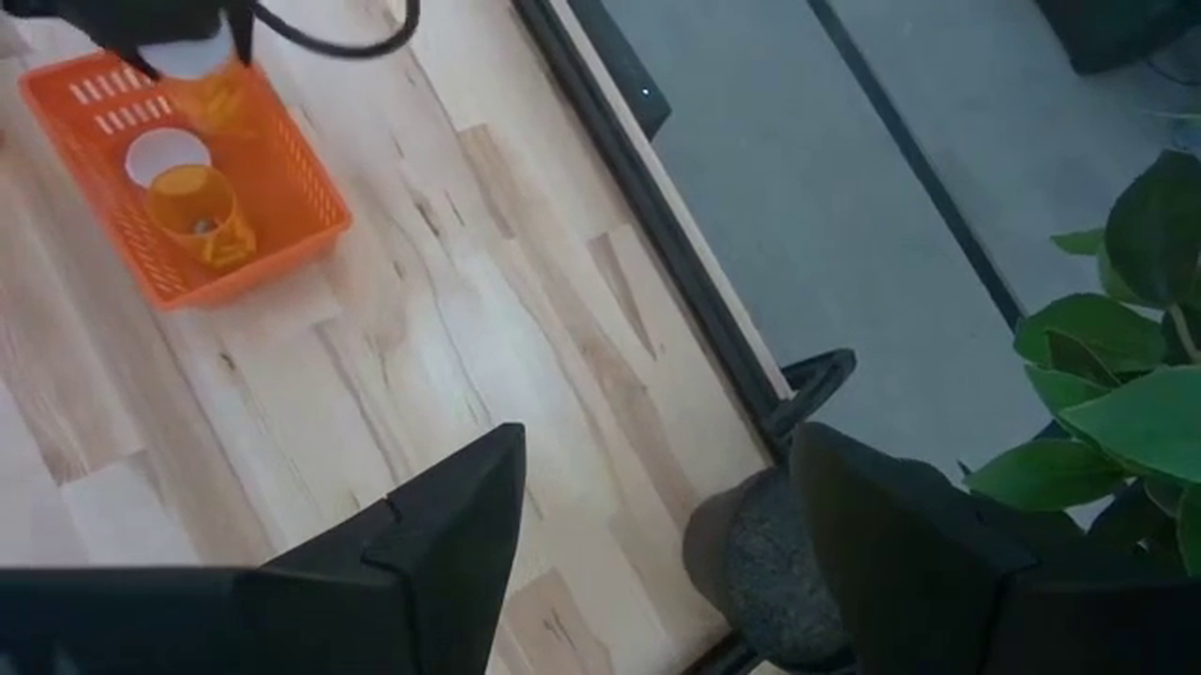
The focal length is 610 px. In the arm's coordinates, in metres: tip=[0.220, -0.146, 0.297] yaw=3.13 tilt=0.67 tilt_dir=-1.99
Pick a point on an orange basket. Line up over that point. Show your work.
Orange basket: pixel (98, 104)
Where the gripper would land: (478, 482)
Offset right in the picture: about -0.237 m
Offset up in the picture: about 0.215 m
Picture right, in the arm's axes = (cos(yaw), sin(yaw)) = (cos(3.13), sin(3.13)) = (-1.000, 0.012)
Picture up, in the arm's axes = (-sin(yaw), cos(yaw)) = (-0.012, -1.000)
Move = offset right * picture right + offset up * picture up = -0.237 * (-1.000, 0.012) + 0.215 * (-0.012, -1.000) = (0.234, -0.218) m
Goal = tip + move = (0.220, -0.146) + (0.234, -0.218) = (0.454, -0.364) m
Length of the move = sqrt(0.234^2 + (-0.218)^2) = 0.320 m
Lined up before the move (within 0.02 m)? 0.320 >= 0.02, so no
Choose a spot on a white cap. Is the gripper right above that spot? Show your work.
White cap: pixel (184, 59)
Where the gripper would land: (478, 482)
Offset right in the picture: about -0.168 m
Offset up in the picture: about 0.205 m
Picture right, in the arm's axes = (cos(yaw), sin(yaw)) = (cos(3.13), sin(3.13)) = (-1.000, 0.012)
Picture up, in the arm's axes = (-sin(yaw), cos(yaw)) = (-0.012, -1.000)
Move = offset right * picture right + offset up * picture up = -0.168 * (-1.000, 0.012) + 0.205 * (-0.012, -1.000) = (0.166, -0.207) m
Goal = tip + move = (0.220, -0.146) + (0.166, -0.207) = (0.386, -0.353) m
Length of the move = sqrt(0.166^2 + (-0.207)^2) = 0.265 m
Lined up (within 0.02 m)? 0.265 >= 0.02, so no
